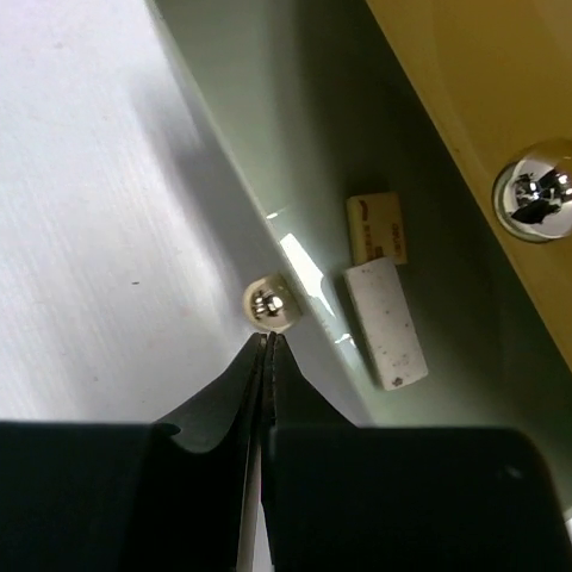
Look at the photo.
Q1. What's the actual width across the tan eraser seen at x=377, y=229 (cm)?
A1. 2.4 cm

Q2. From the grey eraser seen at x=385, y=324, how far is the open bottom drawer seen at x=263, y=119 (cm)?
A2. 9.7 cm

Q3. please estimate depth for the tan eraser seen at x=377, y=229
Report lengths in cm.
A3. 20.4 cm

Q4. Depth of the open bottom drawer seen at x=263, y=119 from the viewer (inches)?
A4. 7.4 in

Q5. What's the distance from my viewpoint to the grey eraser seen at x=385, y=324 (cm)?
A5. 19.5 cm

